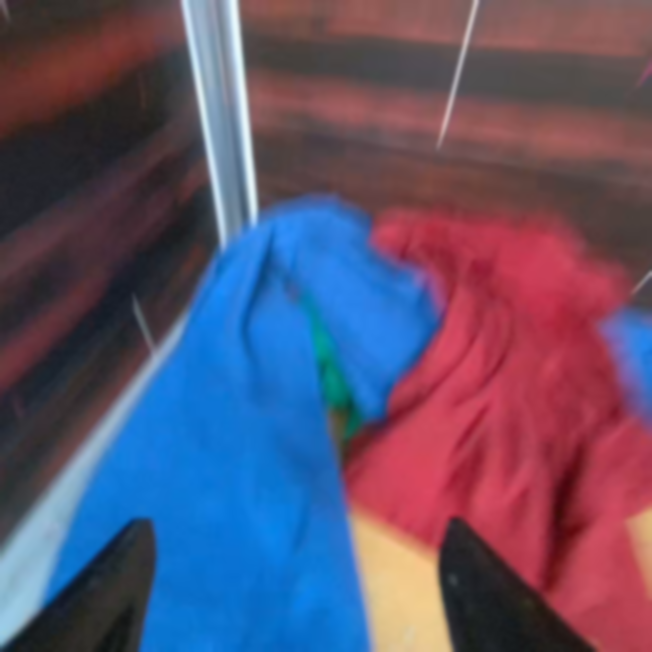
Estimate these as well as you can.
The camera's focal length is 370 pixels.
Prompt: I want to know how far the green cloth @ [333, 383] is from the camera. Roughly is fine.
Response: 32 centimeters.

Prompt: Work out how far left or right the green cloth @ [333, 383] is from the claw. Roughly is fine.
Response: Right 5 centimeters.

